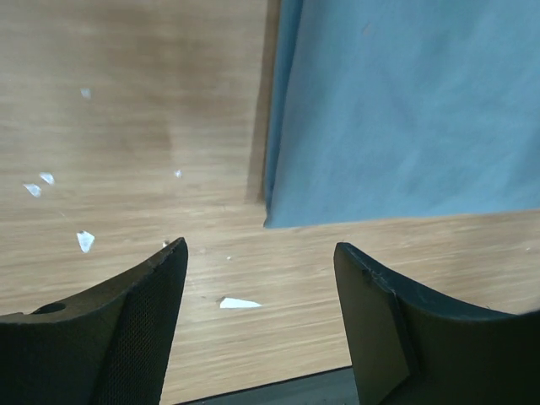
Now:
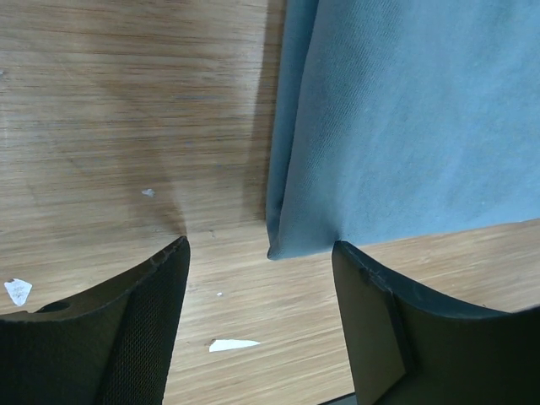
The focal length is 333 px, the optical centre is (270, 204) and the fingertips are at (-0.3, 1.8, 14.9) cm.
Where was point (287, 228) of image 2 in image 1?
[277, 204]
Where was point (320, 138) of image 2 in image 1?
[301, 137]
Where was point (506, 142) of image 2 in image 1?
[459, 144]
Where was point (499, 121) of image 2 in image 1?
[453, 127]
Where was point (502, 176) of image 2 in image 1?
[458, 172]
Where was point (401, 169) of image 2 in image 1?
[363, 162]
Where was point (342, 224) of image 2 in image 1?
[322, 204]
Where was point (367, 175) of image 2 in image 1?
[336, 165]
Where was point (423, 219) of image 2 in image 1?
[388, 204]
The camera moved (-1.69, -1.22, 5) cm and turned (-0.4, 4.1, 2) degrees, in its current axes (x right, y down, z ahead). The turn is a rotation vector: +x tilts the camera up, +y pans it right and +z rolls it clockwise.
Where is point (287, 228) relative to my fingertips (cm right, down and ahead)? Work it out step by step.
In image 1: (277, 204)
Lens distortion: small
Without the rotation = (277, 204) rotated by (0.4, -4.1, -2) degrees = (253, 202)
Disparity in x = 253 - 287 = -34 px
Pixels from centre = 253 - 270 = -17 px
Depth = (focal length · move right - pixels from centre · move ahead) / disparity = (333 · (-1.69) - (-17) · 5) / (-34) = (-562.77 - (-85)) / (-34) = -477.77 / (-34) = 14.1 cm
Right of the camera = (x - centre x) · depth / focal length = (287 - 270) · 14.1 / 333 = 0.7 cm
Down from the camera = (y - centre y) · depth / focal length = (228 - 204) · 14.1 / 333 = 1.0 cm
From the fingertips = (right, down, depth) - fingertips = (0.7, 1.0, 14.1) - (-0.3, 1.8, 14.9) = (1.0, -0.8, -0.8) cm
Between the fingers? maybe
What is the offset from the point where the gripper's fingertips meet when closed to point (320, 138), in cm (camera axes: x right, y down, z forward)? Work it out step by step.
In image 1: (301, 137)
Lens distortion: small
Without the rotation = (301, 137) rotated by (0.4, -4.1, -2) degrees = (275, 134)
Disparity in x = 275 - 320 = -45 px
Pixels from centre = 275 - 270 = 5 px
Depth = (focal length · move right - pixels from centre · move ahead) / disparity = (333 · (-1.69) - 5 · 5) / (-45) = (-562.77 - 25) / (-45) = -587.77 / (-45) = 13.1 cm
Right of the camera = (x - centre x) · depth / focal length = (320 - 270) · 13.1 / 333 = 2.0 cm
Down from the camera = (y - centre y) · depth / focal length = (138 - 204) · 13.1 / 333 = -2.6 cm
From the fingertips = (right, down, depth) - fingertips = (2.0, -2.6, 13.1) - (-0.3, 1.8, 14.9) = (2.3, -4.4, -1.8) cm
Between the fingers? no
